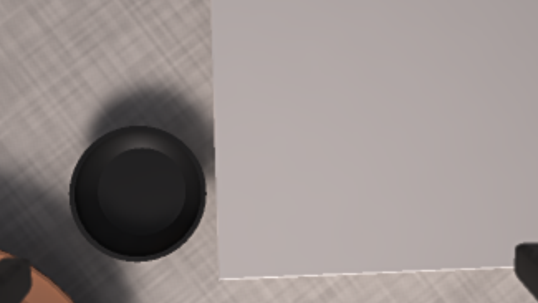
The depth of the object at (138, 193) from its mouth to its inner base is 0.9 cm.
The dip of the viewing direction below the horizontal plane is 87°.
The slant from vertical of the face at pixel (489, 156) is 90°.
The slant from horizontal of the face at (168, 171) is 1°.
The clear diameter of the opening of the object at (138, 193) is 5.7 cm.
